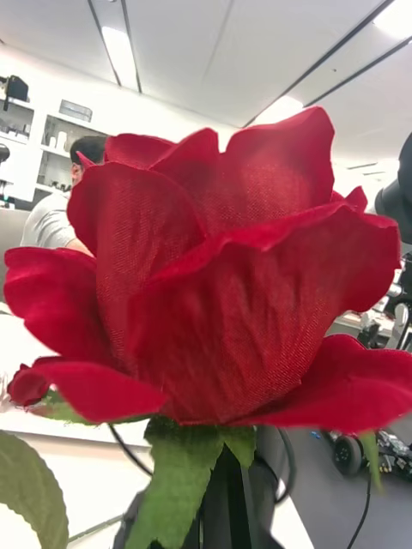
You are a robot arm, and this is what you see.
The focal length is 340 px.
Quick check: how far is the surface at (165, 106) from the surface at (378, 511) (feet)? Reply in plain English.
Approximately 17.1 feet.

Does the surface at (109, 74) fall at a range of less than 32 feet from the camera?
yes

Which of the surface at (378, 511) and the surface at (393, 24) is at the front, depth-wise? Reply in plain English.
The surface at (378, 511) is nearer.

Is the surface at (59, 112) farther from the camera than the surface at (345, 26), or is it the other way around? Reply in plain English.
The surface at (59, 112) sits farther back.

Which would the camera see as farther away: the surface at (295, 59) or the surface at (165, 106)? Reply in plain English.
the surface at (165, 106)

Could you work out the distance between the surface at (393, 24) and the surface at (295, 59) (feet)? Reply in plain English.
Looks like 3.0 feet.

